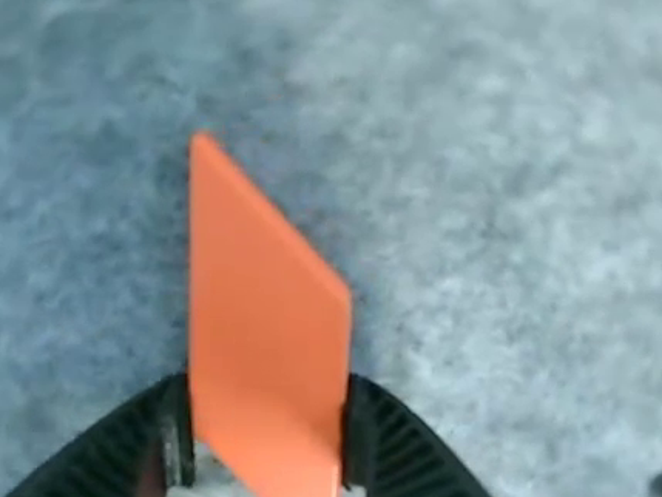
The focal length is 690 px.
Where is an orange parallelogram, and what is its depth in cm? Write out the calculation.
Position in the image: (270, 307)
Edges: (190, 348), (347, 348)
Apparent size = 347 − 190 = 157 px
Physical size ≈ 2.4 cm
Distance from the camera = focal length × physical size ÷ apparent size = 690 × 2.4 ÷ 157 = 10.5 cm
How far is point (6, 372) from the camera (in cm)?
11.9
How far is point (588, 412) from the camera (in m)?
0.121
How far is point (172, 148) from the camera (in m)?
0.110
